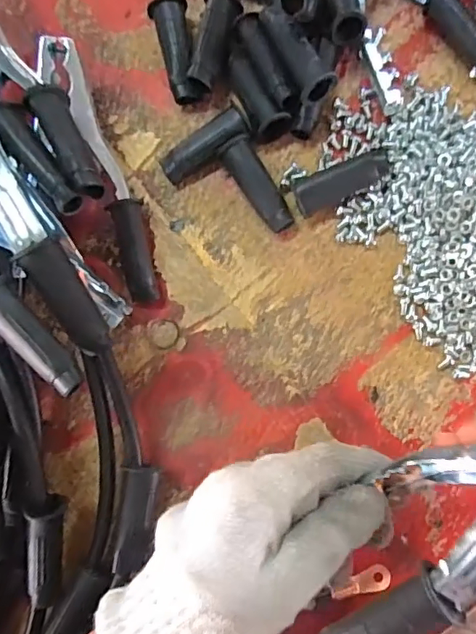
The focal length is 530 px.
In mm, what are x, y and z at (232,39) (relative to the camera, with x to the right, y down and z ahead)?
(-2, -175, 346)

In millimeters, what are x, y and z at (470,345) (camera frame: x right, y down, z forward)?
(146, 18, 318)

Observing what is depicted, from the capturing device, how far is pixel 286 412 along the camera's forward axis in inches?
12.98

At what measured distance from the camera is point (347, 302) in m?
0.334

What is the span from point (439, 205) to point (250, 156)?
121mm

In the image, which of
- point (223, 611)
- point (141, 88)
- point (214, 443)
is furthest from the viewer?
point (141, 88)

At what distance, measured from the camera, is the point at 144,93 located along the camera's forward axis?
362mm

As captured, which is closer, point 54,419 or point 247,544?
point 247,544

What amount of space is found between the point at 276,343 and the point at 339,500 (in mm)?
130

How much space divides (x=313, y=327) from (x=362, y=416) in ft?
0.211

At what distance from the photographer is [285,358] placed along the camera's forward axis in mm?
335

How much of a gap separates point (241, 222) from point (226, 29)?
0.119m

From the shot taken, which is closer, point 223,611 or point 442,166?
point 223,611

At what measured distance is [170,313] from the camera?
1.131 ft

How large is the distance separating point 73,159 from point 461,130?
9.16 inches

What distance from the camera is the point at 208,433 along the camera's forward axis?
0.331 metres

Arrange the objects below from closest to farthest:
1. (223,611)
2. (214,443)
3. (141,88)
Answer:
(223,611)
(214,443)
(141,88)

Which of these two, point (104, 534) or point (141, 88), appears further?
point (141, 88)

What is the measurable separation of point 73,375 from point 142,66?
0.218 meters

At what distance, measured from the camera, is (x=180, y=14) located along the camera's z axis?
350 millimetres

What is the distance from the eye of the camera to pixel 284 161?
1.144 ft

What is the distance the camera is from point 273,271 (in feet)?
1.117

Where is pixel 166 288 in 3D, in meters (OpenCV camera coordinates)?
(-0.044, -0.018, 0.345)
